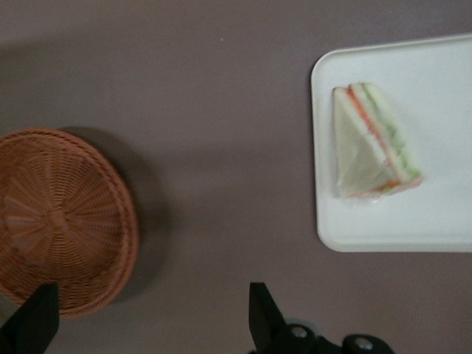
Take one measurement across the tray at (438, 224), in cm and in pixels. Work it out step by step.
Physical size ≈ 26.6 cm
Opposite edges: (391, 44), (391, 251)
Apparent size = 251 − 44 = 207 px
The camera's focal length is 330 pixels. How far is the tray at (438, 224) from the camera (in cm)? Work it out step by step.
Depth = focal length × physical size / apparent size = 330 × 26.6 / 207 = 42.4 cm
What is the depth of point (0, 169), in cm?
52.1
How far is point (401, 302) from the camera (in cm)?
45.0
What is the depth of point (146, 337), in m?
0.543
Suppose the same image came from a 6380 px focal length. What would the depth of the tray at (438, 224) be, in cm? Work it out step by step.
Depth = focal length × physical size / apparent size = 6380 × 26.6 / 207 = 819.8 cm
